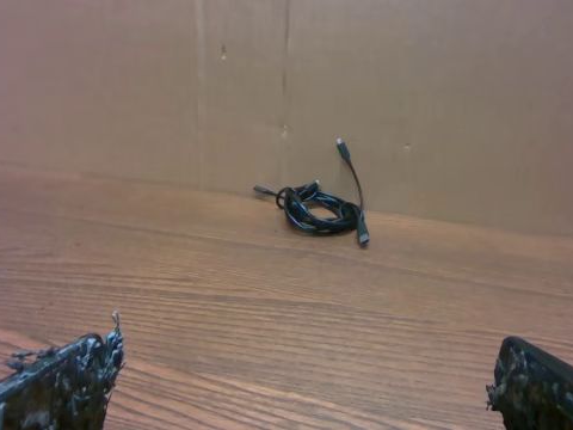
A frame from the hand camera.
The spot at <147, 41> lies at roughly 61 centimetres from the camera.
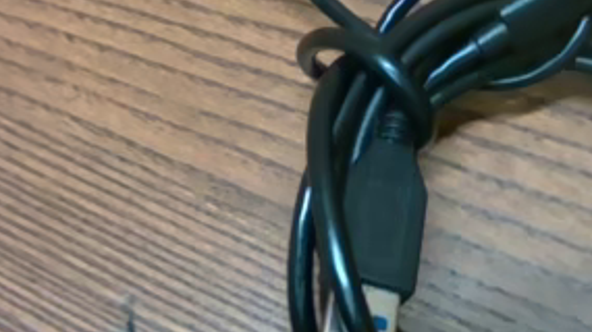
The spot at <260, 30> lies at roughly 19 centimetres from the camera.
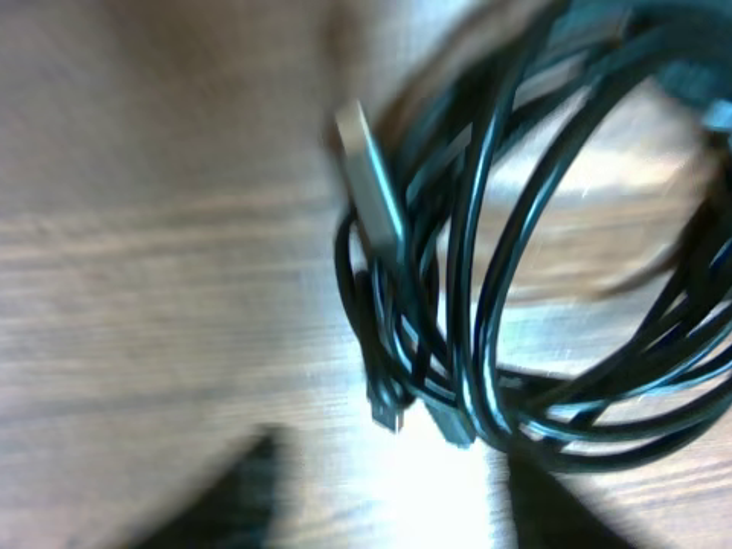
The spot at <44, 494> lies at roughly 22 centimetres from the camera.
